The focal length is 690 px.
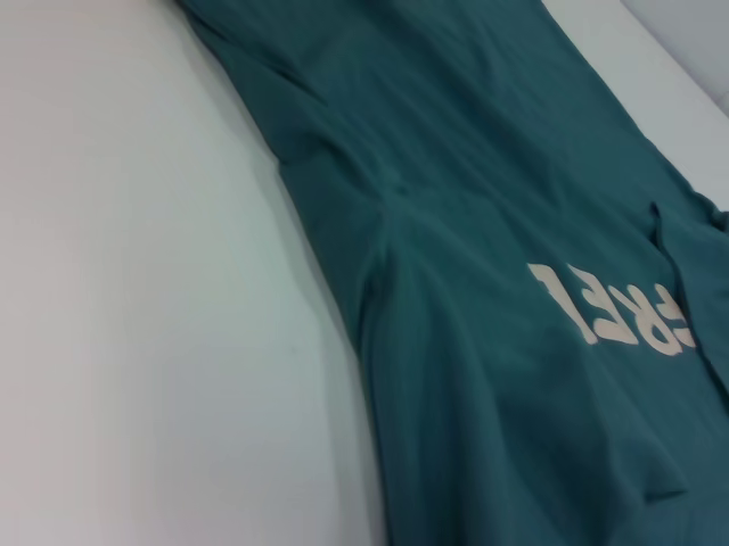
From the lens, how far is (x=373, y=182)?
0.314m

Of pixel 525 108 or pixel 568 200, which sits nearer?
pixel 568 200

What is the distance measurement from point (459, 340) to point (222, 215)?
109 millimetres

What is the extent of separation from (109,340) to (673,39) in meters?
1.028

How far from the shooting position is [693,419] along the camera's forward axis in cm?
36.3

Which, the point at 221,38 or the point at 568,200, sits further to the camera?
the point at 568,200

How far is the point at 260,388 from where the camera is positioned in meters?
0.239

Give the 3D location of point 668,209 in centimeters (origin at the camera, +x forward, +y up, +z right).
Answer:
(51.0, 5.0, 22.6)

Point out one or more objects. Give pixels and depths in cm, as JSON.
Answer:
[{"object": "shirt", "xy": [512, 170], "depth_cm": 44.6}]

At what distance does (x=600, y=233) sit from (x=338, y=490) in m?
0.289

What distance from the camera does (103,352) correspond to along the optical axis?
8.54 inches

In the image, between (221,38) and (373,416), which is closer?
(373,416)

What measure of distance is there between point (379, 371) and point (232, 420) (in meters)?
0.057

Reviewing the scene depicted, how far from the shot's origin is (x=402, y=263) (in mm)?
291

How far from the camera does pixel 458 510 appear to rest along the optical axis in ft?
0.756

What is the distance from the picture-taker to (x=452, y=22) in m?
0.584

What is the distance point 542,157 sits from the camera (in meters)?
0.467

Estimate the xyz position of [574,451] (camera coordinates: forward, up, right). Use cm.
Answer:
(27.5, -6.8, 8.6)
